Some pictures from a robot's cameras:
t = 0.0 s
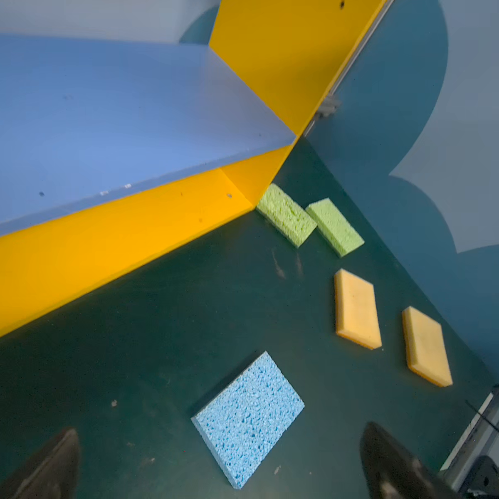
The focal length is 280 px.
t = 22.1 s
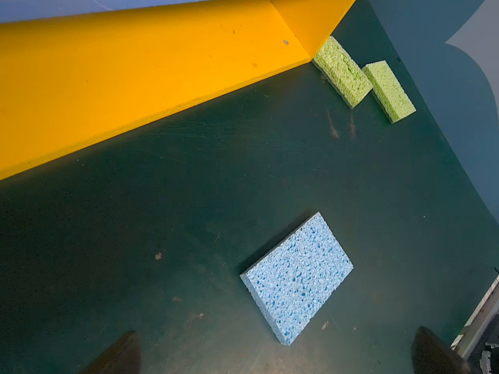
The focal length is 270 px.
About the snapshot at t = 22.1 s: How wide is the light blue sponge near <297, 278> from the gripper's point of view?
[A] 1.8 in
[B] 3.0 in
[B] 3.0 in
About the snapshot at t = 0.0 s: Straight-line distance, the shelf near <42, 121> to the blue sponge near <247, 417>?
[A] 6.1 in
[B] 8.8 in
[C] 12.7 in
[C] 12.7 in
